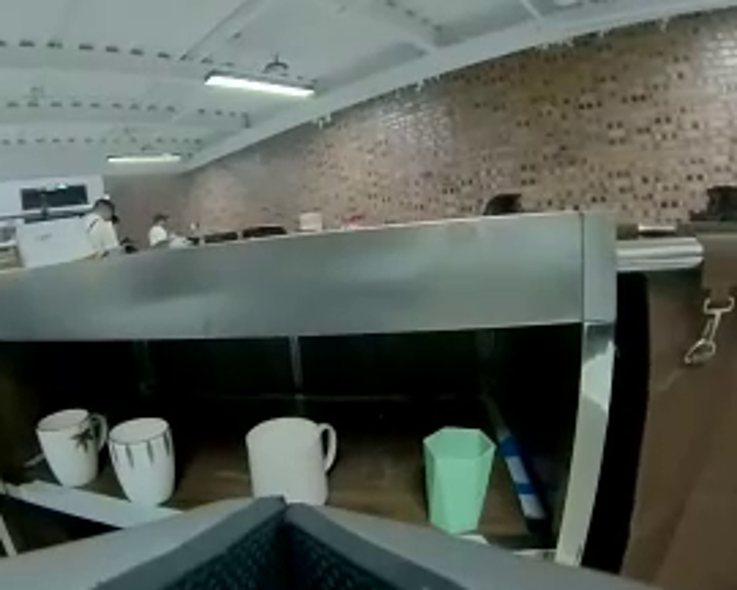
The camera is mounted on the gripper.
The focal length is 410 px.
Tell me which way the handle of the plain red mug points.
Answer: The plain mug is white, not red, and its handle points to the right.
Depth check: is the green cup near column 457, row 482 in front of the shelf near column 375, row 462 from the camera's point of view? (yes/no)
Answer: Yes
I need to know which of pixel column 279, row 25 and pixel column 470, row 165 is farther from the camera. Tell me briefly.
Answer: Pixel column 470, row 165 is further.
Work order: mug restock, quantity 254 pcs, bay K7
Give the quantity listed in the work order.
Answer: 254 pcs
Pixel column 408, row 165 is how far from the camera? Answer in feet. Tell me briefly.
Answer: The depth is 13.1ft.
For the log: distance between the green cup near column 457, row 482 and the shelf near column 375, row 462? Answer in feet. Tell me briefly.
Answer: About 0.6ft, straight-line.
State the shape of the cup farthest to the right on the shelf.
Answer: It is a faceted, angular cup that narrows towards its base.
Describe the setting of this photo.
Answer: It is a large indoor room with a brick wall, a white ceiling and strip lights, seen past a metal counter with a shelf under it.
